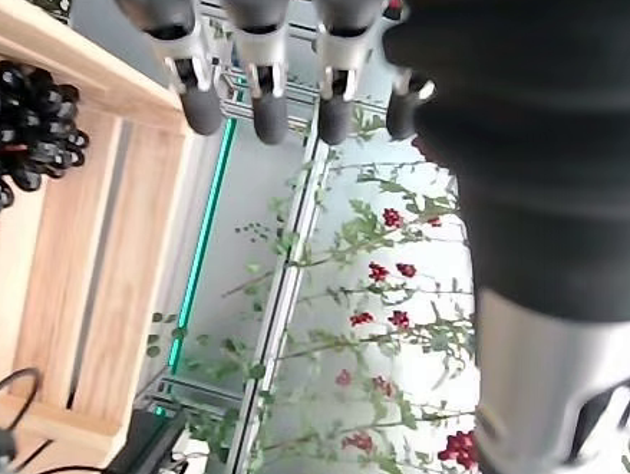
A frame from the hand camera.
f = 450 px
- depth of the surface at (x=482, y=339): 3.5 inches
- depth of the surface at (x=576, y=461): 3.5 inches
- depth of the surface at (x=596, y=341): 2.9 inches
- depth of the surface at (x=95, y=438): 16.0 inches
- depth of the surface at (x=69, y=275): 15.8 inches
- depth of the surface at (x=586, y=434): 3.3 inches
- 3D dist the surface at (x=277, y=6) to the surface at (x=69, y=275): 13.9 inches
